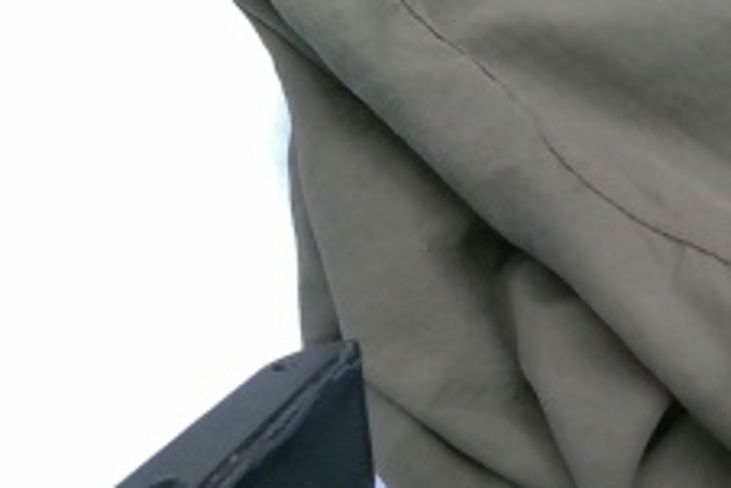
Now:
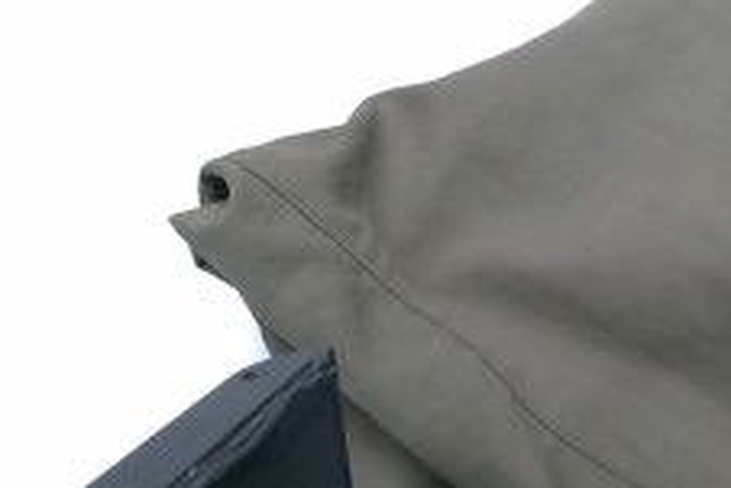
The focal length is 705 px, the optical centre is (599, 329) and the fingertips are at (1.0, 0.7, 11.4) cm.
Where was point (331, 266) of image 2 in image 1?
out of view
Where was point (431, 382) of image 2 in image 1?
[452, 89]
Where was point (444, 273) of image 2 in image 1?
[465, 26]
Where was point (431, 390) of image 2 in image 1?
[452, 95]
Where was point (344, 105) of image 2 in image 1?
out of view
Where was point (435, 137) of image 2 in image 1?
out of view
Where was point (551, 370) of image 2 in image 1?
[576, 126]
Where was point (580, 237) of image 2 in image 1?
out of view
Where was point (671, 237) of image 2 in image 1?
out of view
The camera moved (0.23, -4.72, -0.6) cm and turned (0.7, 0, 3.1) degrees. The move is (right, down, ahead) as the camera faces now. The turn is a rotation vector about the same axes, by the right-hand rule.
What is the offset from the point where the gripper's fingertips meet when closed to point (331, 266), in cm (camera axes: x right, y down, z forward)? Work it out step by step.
Match in image 1: out of view, so can't triangulate
Estimated depth ≈ 13.6 cm
Right of the camera = (x − centre x) × depth / focal length = (331 − 599) × 13.6 / 705 = -5.2 cm
Down from the camera = (y − centre y) × depth / focal length = (266 − 329) × 13.6 / 705 = -1.2 cm
Offset = (right, down, depth) − fingertips = (-5.2, -1.2, 13.6) − (1.0, 0.7, 11.4) = (-6.2, -1.9, 2.2) cm
Would the fingertips close on that exact spot? no
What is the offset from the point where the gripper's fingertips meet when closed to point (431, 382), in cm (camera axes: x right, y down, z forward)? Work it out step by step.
Match in image 1: (452, 89)
Lens distortion: small
Corrected for the turn = (452, 89) rotated by (-0.7, 0, -3.1) degrees = (440, 107)
Shift in y = 107 − 382 = -275 px
Pixels from centre = 107 − 329 = -222 px
Depth = (focal length × move down − pixels from centre × move ahead) / shift = (705 × (-4.72) − (-222) × (-0.6)) / (-275) = (-3327.6 − 133.2) / (-275) = -3460.8 / (-275) = 12.6 cm
Right of the camera = (x − centre x) × depth / focal length = (431 − 599) × 12.6 / 705 = -3.0 cm
Down from the camera = (y − centre y) × depth / focal length = (382 − 329) × 12.6 / 705 = 0.9 cm
Offset = (right, down, depth) − fingertips = (-3.0, 0.9, 12.6) − (1.0, 0.7, 11.4) = (-4.0, 0.2, 1.2) cm
Would the fingertips close on that exact spot? maybe
